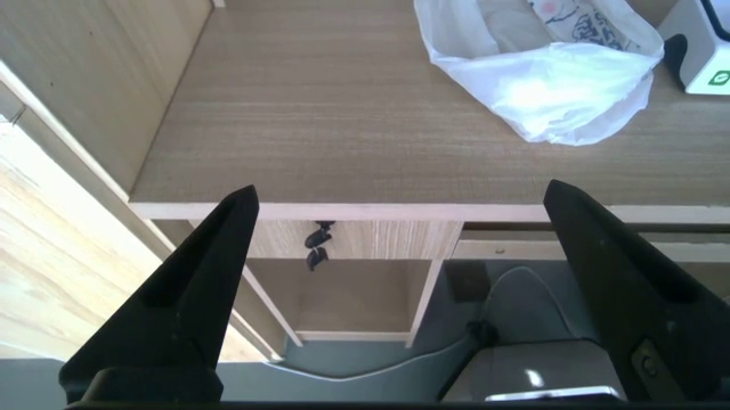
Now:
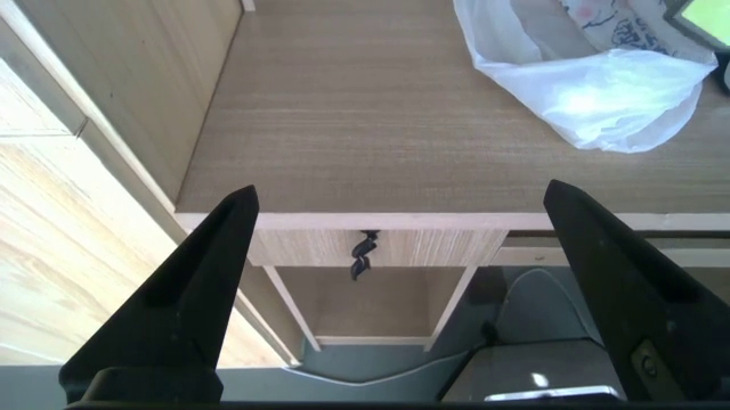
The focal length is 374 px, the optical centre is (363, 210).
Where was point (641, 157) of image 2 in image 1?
[588, 150]
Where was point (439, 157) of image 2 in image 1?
[392, 149]
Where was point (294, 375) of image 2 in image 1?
[276, 370]
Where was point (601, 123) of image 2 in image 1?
[548, 116]
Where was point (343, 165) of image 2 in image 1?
[297, 157]
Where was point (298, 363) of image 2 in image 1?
[280, 358]
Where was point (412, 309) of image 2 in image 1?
[392, 305]
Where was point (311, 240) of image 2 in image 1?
[270, 231]
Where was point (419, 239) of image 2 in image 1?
[376, 231]
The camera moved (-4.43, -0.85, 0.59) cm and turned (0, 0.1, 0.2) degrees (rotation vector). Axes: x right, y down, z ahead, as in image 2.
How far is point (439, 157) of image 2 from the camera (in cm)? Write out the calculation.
Same point in image 1: (392, 149)
Lens distortion: small
Corrected for the turn = (392, 149) rotated by (0, -0.1, -0.2) degrees = (391, 149)
Disparity in x = 391 - 439 = -48 px
Pixels from centre = 391 - 363 = 28 px
Depth = (focal length * move right - pixels from centre * move ahead) / disparity = (374 * (-4.43) - 28 * 0.59) / (-48) = (-1656.82 - 16.52) / (-48) = -1673.34 / (-48) = 34.9 cm
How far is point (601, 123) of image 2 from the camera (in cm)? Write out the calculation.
Same point in image 1: (548, 116)
Lens distortion: small
Corrected for the turn = (548, 116) rotated by (0, -0.1, -0.2) degrees = (547, 115)
Disparity in x = 547 - 601 = -54 px
Pixels from centre = 547 - 363 = 184 px
Depth = (focal length * move right - pixels from centre * move ahead) / disparity = (374 * (-4.43) - 184 * 0.59) / (-54) = (-1656.82 - 108.56) / (-54) = -1765.38 / (-54) = 32.7 cm
